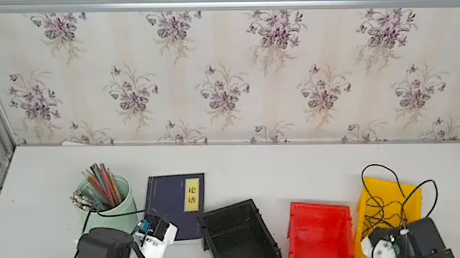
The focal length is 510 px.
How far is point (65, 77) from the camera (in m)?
1.133
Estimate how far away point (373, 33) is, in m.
1.063
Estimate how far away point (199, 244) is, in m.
1.034
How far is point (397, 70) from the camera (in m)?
1.125
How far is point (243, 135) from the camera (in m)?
1.247
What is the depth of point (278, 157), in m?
1.280
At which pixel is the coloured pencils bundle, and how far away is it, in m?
(98, 188), 0.973 m
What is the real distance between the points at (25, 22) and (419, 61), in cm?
84.3
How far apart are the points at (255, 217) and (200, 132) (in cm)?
33.7
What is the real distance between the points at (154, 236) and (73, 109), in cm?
60.8
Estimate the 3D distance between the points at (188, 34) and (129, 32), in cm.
12.5
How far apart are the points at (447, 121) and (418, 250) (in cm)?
68.0
